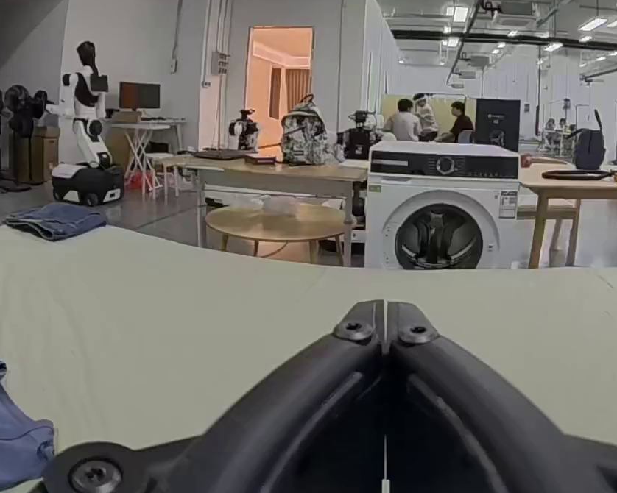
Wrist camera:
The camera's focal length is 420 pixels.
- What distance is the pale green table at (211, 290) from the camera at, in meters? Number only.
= 0.99
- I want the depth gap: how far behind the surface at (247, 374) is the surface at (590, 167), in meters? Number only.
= 1.10
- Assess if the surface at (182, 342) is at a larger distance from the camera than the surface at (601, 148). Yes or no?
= No
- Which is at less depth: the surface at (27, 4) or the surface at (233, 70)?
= surface at (27, 4)
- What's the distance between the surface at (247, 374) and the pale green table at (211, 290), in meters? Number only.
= 0.35
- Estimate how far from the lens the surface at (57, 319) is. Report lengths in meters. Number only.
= 0.75
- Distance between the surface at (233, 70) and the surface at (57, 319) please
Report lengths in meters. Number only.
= 6.64
